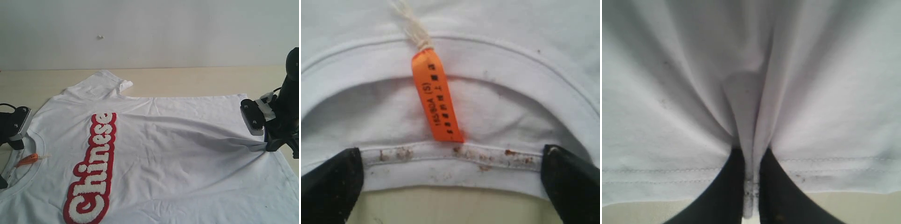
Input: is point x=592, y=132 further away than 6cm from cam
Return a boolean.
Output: True
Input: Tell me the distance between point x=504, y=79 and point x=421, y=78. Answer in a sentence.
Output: The distance of point x=504, y=79 from point x=421, y=78 is about 4.1cm.
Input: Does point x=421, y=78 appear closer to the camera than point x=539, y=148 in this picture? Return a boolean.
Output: True
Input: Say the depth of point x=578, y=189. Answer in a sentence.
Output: The distance from the camera to point x=578, y=189 is 9.0cm.
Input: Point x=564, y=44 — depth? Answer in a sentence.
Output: Point x=564, y=44 appears at a camera distance of 11.6cm.
